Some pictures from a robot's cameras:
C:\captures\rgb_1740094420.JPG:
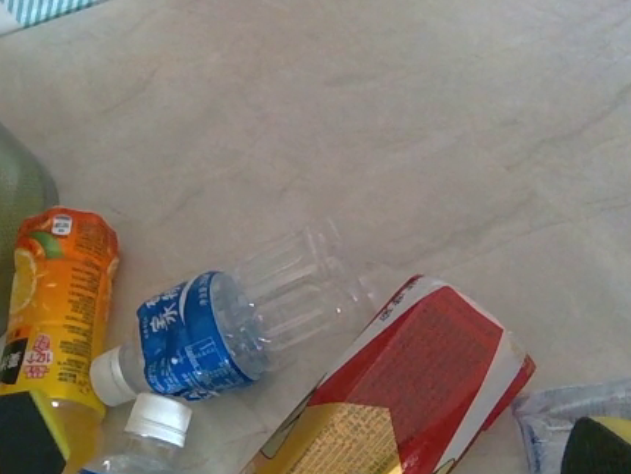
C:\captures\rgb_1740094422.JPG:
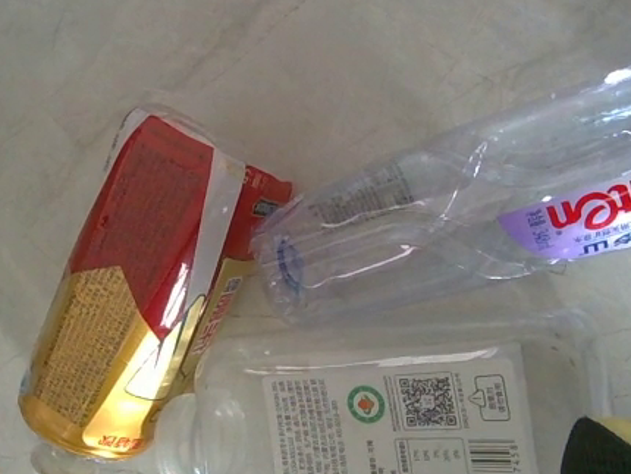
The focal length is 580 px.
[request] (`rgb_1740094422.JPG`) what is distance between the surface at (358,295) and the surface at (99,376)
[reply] 10.5 cm.
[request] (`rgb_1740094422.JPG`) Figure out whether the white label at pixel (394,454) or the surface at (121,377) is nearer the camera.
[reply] The white label at pixel (394,454).
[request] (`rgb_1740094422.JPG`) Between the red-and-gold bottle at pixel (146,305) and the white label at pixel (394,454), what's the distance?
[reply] 10.3 cm.
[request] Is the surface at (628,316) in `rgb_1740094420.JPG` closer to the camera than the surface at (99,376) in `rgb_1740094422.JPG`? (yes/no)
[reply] No.
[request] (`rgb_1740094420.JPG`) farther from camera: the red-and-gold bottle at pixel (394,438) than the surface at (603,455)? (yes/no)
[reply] Yes.
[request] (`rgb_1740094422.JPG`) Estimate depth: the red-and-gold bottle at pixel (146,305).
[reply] 21.4 cm.
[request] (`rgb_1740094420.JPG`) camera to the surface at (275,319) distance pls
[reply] 33.8 cm.
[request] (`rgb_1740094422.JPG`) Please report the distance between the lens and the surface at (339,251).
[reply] 20.6 cm.
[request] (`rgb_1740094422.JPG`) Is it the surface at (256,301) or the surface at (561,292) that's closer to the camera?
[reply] The surface at (561,292).
